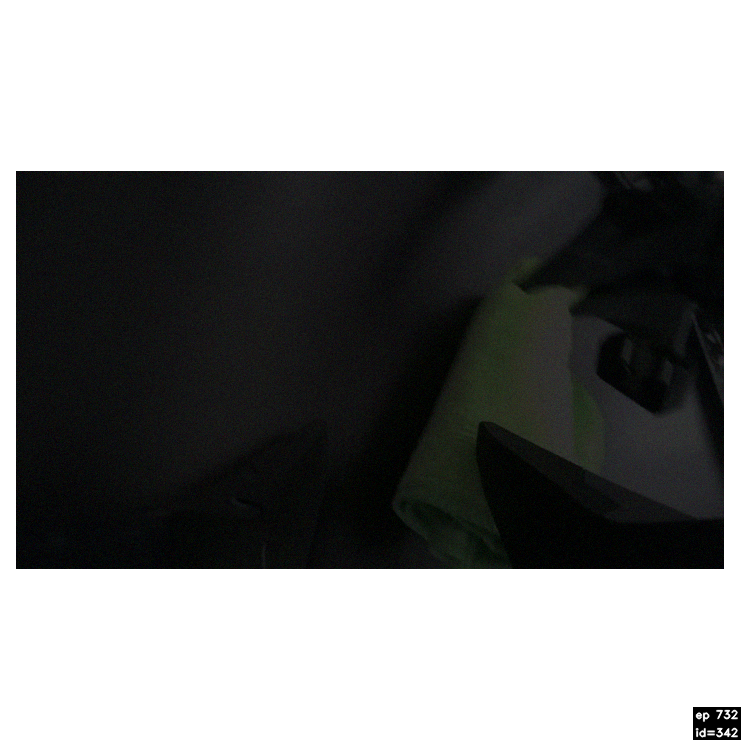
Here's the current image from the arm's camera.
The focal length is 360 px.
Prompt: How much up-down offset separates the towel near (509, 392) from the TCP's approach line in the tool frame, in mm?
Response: Up 3 mm.

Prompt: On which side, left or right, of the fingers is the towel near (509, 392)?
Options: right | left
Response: right

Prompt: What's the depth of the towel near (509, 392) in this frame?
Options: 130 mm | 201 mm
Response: 130 mm

